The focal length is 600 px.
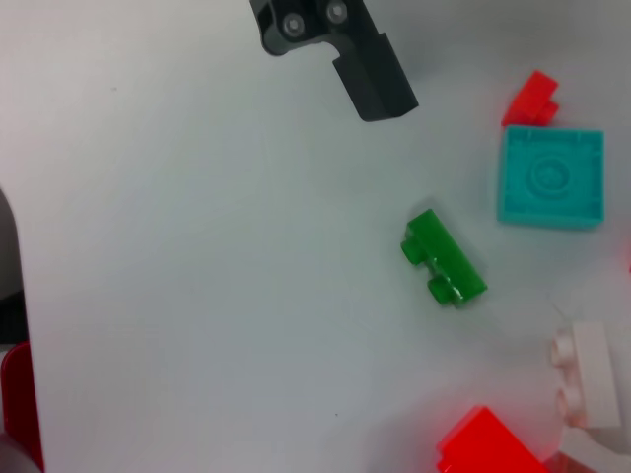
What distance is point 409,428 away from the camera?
0.618ft

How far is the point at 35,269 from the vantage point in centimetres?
21.0

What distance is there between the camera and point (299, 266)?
0.20 metres

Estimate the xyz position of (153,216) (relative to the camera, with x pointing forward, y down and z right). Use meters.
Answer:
(0.212, -0.008, -0.060)

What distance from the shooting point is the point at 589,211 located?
194mm

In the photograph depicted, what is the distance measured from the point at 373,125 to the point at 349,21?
78mm

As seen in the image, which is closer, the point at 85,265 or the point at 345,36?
the point at 345,36

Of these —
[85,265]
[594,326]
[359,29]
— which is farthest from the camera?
[85,265]

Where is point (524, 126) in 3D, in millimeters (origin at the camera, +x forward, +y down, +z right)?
(200, -38, 67)

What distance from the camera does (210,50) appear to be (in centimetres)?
22.7

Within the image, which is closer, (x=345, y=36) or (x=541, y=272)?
(x=345, y=36)

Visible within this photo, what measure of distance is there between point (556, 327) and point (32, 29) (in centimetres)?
22.3

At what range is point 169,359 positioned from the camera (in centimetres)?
19.9

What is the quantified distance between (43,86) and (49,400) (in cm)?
11.6

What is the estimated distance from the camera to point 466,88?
216 mm

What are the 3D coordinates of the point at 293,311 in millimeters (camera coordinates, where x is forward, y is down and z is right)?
(200, 24, -10)

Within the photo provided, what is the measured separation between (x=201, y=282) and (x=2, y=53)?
4.85 inches

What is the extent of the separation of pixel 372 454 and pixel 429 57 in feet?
0.46

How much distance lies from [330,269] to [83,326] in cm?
8.6

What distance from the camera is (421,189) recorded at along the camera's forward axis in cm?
20.8

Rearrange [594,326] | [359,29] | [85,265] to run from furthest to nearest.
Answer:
[85,265] → [594,326] → [359,29]

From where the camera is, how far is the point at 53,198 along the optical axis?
0.710ft
